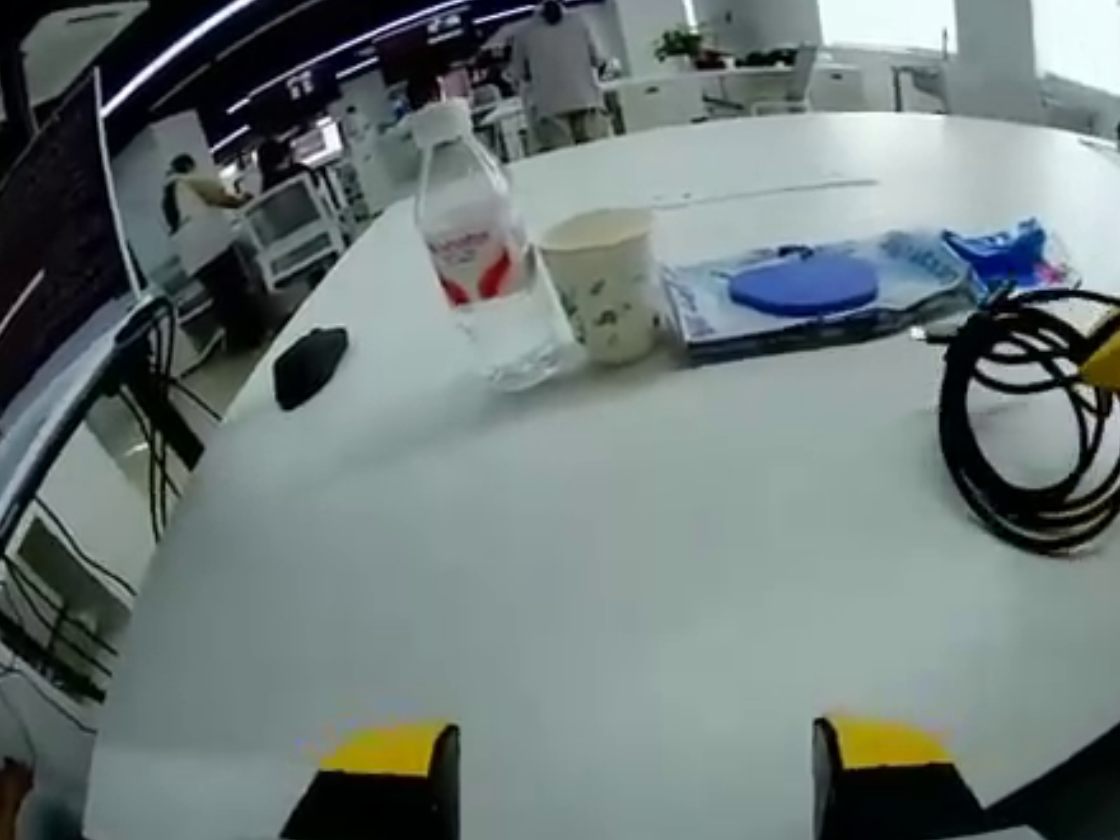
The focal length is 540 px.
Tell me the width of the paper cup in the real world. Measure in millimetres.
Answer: 53 millimeters.
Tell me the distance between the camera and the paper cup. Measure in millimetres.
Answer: 270 millimeters.
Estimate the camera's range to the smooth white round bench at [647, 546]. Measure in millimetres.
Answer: 220 millimeters.
